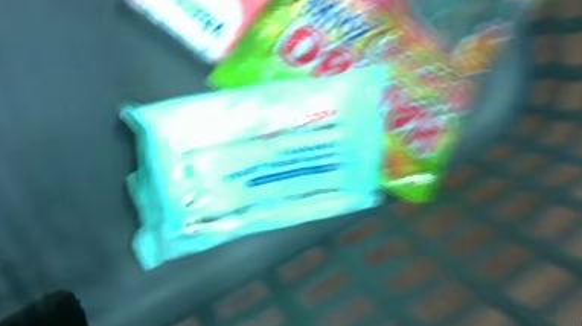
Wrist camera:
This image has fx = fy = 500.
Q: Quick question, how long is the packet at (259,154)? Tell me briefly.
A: 12.7 cm, roughly.
